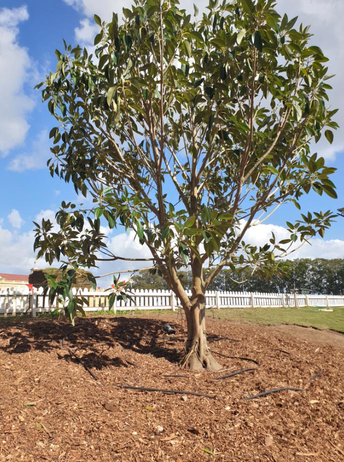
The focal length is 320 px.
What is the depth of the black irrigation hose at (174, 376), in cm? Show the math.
Edge pixels: (162, 375), (188, 376)
Actual size ≈ 36.4 cm
Size in the image = √((188 - 162)² + (376 - 375)²) = 26 px
Distance = focal length × actual size / size in the image = 320 × 36.4 / 26 = 448.0 cm
